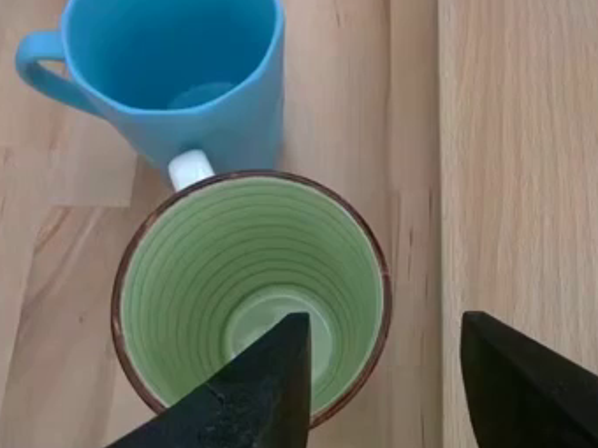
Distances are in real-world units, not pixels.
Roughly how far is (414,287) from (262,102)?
119mm

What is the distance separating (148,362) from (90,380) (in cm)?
11.3

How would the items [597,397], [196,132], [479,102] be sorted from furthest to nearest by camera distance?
[479,102], [196,132], [597,397]

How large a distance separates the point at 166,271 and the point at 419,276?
0.450 feet

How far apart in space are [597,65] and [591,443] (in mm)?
263

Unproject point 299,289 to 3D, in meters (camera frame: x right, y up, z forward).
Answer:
(0.001, -0.030, 0.262)

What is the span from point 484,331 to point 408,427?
186 millimetres

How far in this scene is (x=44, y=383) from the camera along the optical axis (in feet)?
0.920

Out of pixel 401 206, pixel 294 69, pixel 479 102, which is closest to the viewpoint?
pixel 479 102

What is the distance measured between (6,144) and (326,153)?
0.179m

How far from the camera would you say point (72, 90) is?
10.63 inches

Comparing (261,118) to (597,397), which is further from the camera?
(261,118)

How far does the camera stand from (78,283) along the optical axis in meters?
0.298

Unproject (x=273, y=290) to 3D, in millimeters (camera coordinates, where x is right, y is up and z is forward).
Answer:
(-11, -31, 265)

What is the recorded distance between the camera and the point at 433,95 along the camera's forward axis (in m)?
0.325

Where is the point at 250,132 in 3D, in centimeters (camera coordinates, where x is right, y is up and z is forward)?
(-2.0, 3.9, 24.9)

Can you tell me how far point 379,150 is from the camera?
0.314 metres

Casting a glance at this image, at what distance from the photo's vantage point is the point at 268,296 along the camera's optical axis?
0.268 m

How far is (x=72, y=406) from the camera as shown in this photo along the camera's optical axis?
0.276 meters

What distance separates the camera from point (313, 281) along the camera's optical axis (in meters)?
0.248

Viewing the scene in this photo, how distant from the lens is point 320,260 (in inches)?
8.84

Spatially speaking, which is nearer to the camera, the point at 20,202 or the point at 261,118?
the point at 261,118
